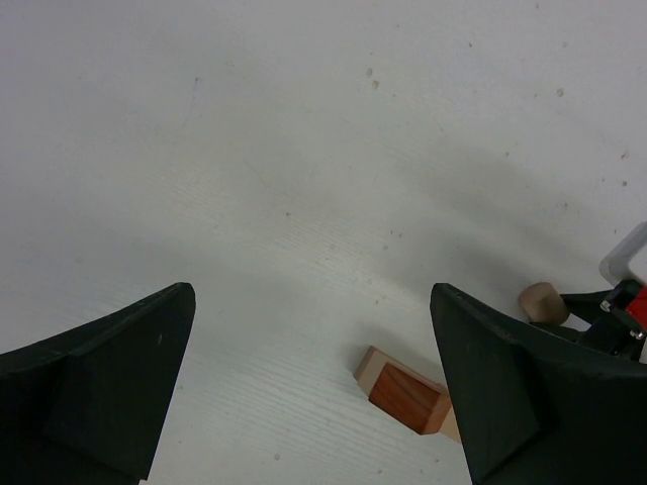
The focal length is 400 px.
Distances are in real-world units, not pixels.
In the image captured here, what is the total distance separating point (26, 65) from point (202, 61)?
0.403 ft

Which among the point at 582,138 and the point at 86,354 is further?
the point at 582,138

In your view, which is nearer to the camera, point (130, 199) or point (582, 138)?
point (130, 199)

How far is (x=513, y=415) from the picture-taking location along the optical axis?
8.1 centimetres

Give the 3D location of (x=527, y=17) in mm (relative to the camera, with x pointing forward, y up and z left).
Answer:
(362, 212, -184)

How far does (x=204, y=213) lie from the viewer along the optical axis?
30.2 centimetres

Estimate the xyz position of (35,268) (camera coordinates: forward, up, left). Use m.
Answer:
(0.278, -0.016, 0.210)

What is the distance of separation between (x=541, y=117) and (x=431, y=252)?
168 millimetres

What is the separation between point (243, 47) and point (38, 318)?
0.25 m

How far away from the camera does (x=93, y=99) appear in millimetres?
289

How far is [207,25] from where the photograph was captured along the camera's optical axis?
307 millimetres

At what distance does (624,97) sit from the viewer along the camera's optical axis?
38.2 cm

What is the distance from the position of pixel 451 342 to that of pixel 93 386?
95 mm

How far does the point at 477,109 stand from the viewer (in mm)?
351

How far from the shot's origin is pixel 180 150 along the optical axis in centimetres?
30.0

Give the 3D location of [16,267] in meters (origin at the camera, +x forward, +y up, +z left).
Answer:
(0.276, -0.015, 0.222)

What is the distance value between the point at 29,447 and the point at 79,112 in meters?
0.29

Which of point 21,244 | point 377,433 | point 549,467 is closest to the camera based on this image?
point 549,467

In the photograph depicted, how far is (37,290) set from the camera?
0.912ft

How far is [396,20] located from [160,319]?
1.083ft

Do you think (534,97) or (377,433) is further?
(534,97)

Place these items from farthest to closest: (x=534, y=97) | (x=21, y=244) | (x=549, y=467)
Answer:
(x=534, y=97) > (x=21, y=244) > (x=549, y=467)

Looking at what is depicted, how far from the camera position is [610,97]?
1.242 feet
